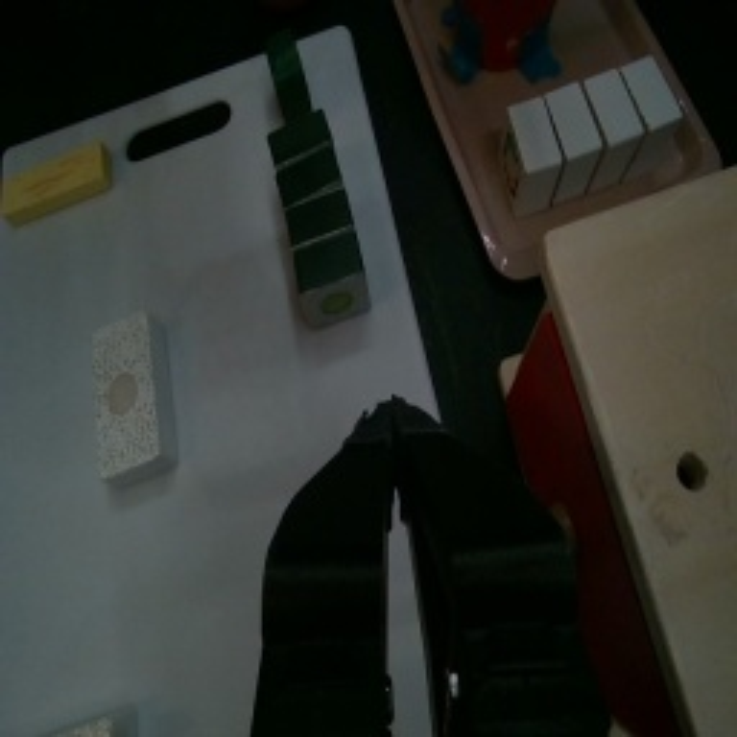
From the camera, how far is the egg at pixel (53,188) in cm? Format: JSON
Answer:
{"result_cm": 33.1}
How much distance separates the camera from the rice at pixel (128,390) in cm? Format: JSON
Answer:
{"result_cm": 26.6}
how far away is point (387,110) from the camera in this shot
Report lengths in cm. Format: JSON
Answer:
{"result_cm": 32.5}
what's the real distance the rice at pixel (128,390) to point (482,99)
Report lengths in cm. Format: JSON
Answer:
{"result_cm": 27.1}
Depth check: which is nearer the camera, point (93,300) or point (640,473)? Format: JSON
Answer:
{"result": "point (640,473)"}
From the camera, how far is point (76,280) in cm? Format: JSON
Answer:
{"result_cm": 31.6}
Checking: how far is the egg at pixel (53,188) from point (646,706) in cm? Format: JSON
Answer:
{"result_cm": 41.7}
